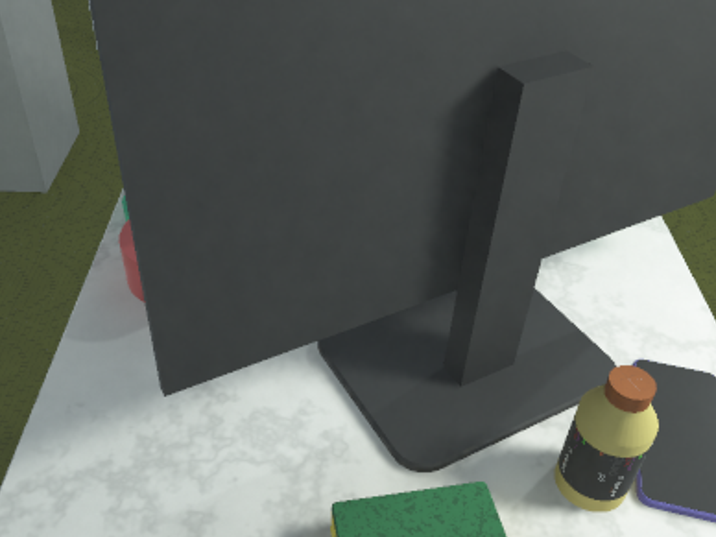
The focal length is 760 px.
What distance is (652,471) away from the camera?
0.571 meters

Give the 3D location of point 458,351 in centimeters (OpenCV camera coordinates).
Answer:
(8.0, 6.7, 60.8)

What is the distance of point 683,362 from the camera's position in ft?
2.200

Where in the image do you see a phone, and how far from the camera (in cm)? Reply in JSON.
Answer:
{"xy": [689, 447], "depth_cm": 59.0}

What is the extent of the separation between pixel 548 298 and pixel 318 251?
32.3 centimetres

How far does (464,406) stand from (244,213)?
27.0 cm

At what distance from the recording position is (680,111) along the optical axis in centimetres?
59.4

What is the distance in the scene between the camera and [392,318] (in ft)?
2.232

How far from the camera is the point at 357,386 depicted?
617mm

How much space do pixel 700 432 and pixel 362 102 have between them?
388 millimetres

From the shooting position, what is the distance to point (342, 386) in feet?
2.063

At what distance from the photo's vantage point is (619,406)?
0.496 meters

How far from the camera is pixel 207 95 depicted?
1.234 ft

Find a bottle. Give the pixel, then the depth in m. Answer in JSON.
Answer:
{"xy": [608, 440], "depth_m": 0.503}

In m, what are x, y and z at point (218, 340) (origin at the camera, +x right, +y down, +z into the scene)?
(-0.090, 0.046, 0.484)
